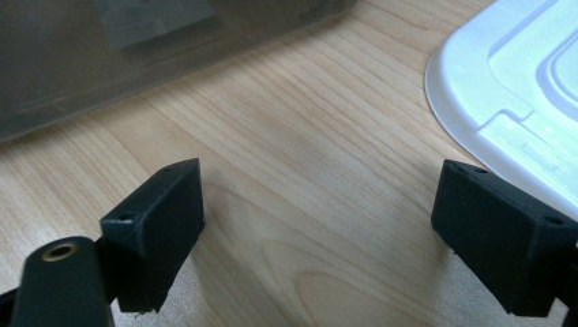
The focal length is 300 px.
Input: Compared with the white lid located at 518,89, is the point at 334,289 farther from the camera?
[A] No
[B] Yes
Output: A
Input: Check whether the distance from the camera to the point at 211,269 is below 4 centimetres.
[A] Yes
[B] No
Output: B
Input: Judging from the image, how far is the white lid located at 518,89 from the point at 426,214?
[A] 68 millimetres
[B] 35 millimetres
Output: A
